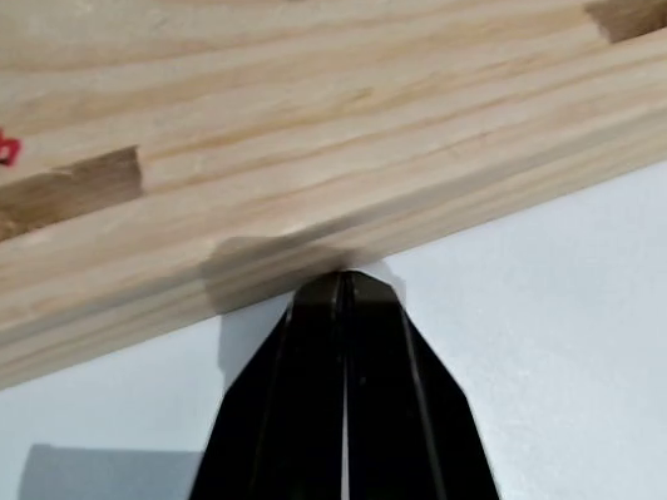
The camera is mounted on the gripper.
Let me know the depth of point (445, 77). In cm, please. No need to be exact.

~9 centimeters

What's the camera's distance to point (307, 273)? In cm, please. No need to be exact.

~10 centimeters

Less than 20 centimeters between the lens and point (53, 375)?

Yes

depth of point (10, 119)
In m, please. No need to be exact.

~0.10 meters

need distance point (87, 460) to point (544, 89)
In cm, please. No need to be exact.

~14 centimeters

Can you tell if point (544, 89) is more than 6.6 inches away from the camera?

No

